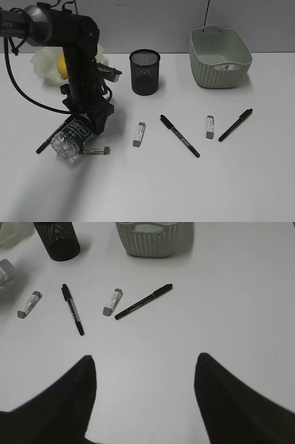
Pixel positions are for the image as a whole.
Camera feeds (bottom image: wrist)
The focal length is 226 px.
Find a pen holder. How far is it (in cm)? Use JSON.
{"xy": [56, 238], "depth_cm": 50.2}
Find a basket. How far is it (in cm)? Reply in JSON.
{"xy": [150, 238], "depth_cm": 47.1}
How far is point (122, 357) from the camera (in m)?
0.384
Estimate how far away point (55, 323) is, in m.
0.434
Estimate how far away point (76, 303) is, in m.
0.460
